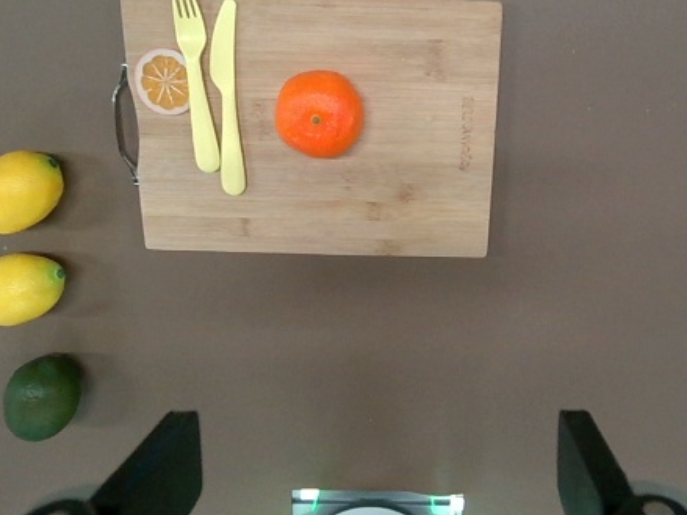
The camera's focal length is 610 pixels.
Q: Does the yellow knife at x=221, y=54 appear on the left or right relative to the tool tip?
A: left
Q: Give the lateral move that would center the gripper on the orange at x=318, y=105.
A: 72 mm to the left
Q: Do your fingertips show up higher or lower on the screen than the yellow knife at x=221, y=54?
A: lower
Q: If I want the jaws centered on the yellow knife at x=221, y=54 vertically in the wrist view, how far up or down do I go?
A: 152 mm up
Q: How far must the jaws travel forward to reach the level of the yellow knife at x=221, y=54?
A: 380 mm
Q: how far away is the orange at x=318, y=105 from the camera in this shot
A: 489 mm
